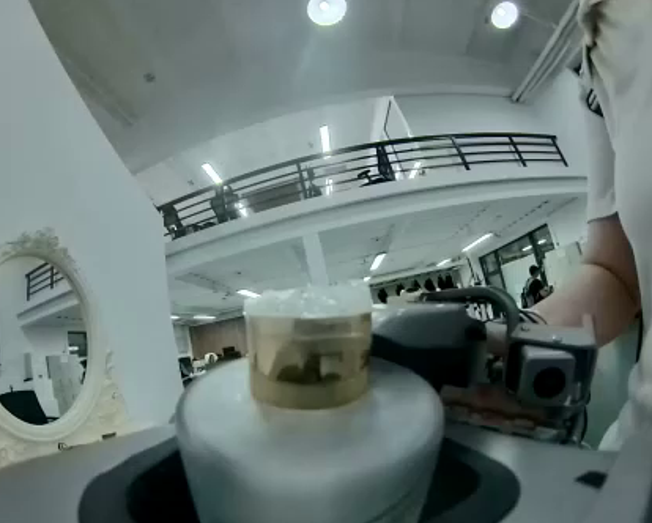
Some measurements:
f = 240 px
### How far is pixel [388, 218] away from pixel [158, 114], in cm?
About 425.1 cm

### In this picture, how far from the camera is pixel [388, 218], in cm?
About 331.9 cm

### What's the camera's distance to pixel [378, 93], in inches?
About 160.4 in

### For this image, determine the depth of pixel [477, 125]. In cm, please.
About 416.6 cm

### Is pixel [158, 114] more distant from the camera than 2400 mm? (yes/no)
Yes

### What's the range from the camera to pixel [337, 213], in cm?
About 327.9 cm

